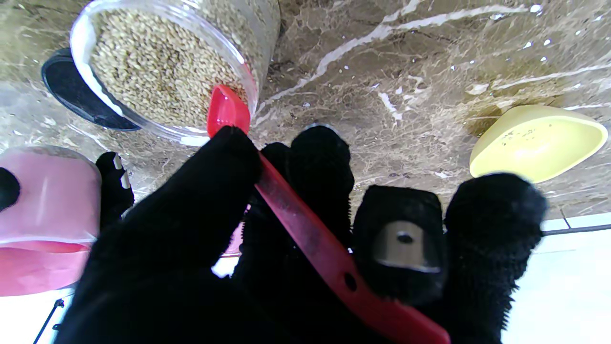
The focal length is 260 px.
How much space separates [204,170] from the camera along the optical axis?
76mm

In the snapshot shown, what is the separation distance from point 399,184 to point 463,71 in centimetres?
17.6

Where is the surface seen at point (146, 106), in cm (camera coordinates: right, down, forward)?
(-9.3, -4.0, 14.9)

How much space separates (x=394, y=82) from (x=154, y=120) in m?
0.18

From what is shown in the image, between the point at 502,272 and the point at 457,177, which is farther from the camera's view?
the point at 457,177

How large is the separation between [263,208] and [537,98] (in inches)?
10.39

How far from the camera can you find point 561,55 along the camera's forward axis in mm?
193

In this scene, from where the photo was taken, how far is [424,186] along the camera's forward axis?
360mm

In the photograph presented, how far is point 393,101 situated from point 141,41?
19.6cm

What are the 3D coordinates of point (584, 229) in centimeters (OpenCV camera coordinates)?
(39.1, 7.5, 36.2)

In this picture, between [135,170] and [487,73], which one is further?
[135,170]

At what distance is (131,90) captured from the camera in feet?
0.46

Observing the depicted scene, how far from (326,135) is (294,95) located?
0.545ft

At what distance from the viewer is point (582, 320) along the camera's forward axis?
30.3 centimetres

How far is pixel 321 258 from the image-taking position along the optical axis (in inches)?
2.79

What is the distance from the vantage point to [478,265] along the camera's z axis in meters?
0.07

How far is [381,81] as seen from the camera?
0.729 ft

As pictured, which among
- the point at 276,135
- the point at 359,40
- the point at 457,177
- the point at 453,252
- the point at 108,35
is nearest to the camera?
the point at 453,252

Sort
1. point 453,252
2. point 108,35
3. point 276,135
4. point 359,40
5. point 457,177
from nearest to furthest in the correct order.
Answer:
point 453,252
point 108,35
point 359,40
point 276,135
point 457,177

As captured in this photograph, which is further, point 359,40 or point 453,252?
point 359,40

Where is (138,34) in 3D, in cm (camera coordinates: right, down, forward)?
(-7.8, -6.4, 11.7)

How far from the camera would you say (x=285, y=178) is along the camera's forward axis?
9.3 cm

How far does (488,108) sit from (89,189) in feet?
1.05
